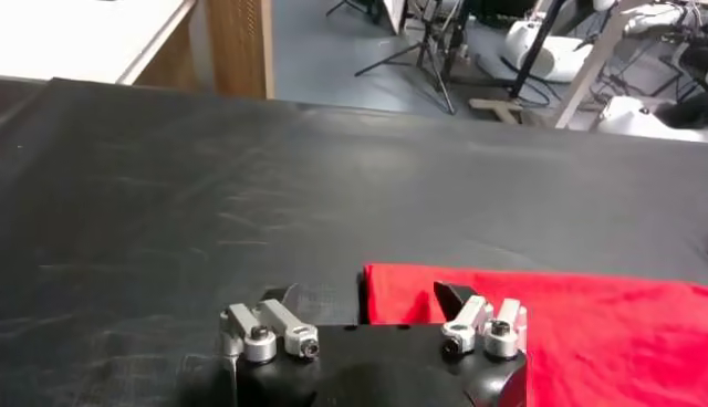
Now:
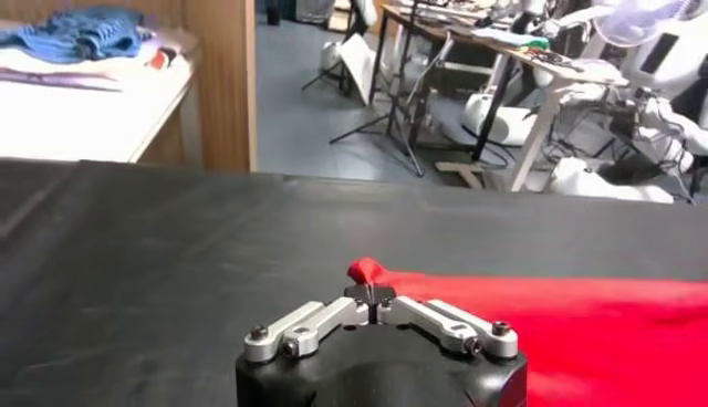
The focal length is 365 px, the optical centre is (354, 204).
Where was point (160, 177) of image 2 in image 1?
[151, 101]
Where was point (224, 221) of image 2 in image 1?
[224, 157]
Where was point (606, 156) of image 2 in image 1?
[667, 95]
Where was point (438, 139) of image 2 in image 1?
[474, 73]
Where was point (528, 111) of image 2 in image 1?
[580, 40]
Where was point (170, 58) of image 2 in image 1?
out of view
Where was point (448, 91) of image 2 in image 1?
[488, 18]
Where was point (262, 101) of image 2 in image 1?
[284, 27]
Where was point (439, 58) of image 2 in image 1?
out of view
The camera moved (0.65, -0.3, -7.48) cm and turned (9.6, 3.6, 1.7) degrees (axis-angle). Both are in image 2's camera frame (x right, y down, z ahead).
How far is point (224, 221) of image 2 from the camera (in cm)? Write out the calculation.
Match in image 1: (224, 157)
Lens distortion: small
Corrected for the turn = (224, 157) rotated by (-9.6, -3.6, -1.7) degrees = (198, 222)
Parallax in x = 198 − 224 = -26 px
Pixels from centre = 198 − 354 = -156 px
Depth = (focal length × move right − pixels from centre × move ahead) ÷ parallax = (365 × 0.65 − (-156) × (-7.48)) ÷ (-26) = (237.25 − 1166.88) ÷ (-26) = -929.63 ÷ (-26) = 35.8 cm
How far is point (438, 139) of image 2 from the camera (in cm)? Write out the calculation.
Match in image 1: (474, 73)
Lens distortion: small
Corrected for the turn = (474, 73) rotated by (-9.6, -3.6, -1.7) degrees = (442, 137)
Parallax in x = 442 − 438 = 4 px, too small to triangulate
Depth ≈ 267.6 cm
